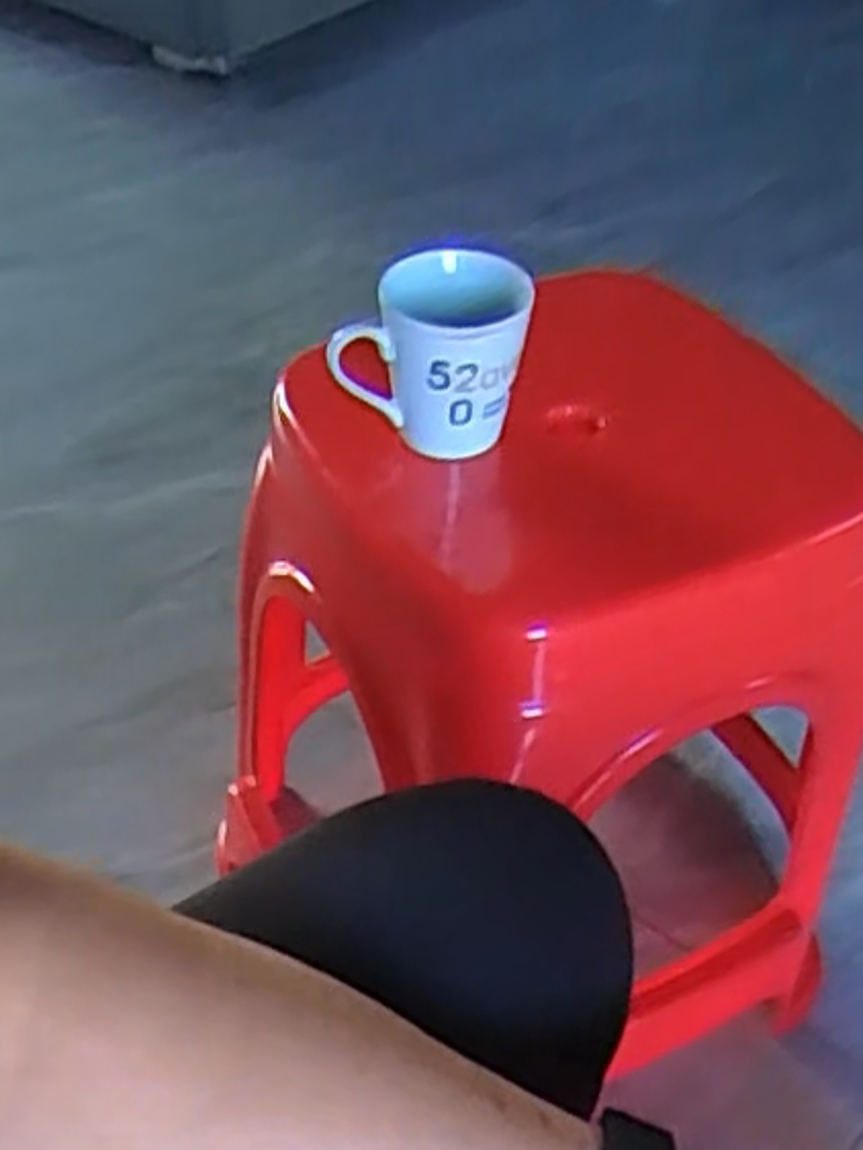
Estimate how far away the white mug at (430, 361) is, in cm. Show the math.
Opposite edges: (442, 247), (442, 461)
Real size ~ 11.0 cm
Size in the image = 461 - 247 = 214 px
Focal length ~ 1290 px
Distance = focal length * real size / size in the image = 1290 * 11.0 / 214 = 66.3 cm
